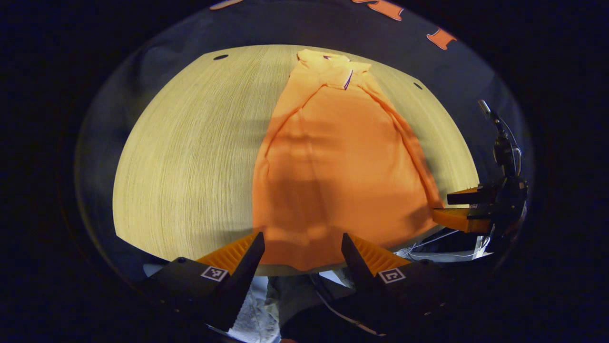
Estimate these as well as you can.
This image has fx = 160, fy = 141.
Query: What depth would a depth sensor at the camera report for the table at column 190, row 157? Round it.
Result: About 19 cm
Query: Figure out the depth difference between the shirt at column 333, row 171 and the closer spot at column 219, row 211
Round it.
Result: About 4 cm
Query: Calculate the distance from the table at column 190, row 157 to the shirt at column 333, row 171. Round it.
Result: About 22 cm
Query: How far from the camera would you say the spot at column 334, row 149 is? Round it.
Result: About 22 cm
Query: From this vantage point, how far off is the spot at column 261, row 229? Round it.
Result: About 17 cm
